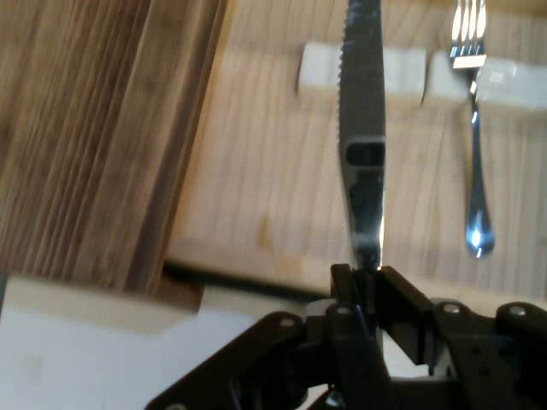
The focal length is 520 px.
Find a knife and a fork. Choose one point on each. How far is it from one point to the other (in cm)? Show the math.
Knife: pixel (363, 128), depth ≈ 16.5 cm
Fork: pixel (476, 162), depth ≈ 42.9 cm
Difference in the image plane ≈ 13.9 cm
Depth difference = 42.9 - 16.5 = 26.4 cm
Distance = √(difference in the image plane² + depth difference²) = √(13.9² + 26.4²) = 29.8 cm
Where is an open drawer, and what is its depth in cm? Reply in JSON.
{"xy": [257, 196], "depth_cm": 44.2}
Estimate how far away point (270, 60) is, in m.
0.47
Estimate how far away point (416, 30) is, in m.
0.47
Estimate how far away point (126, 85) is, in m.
0.35
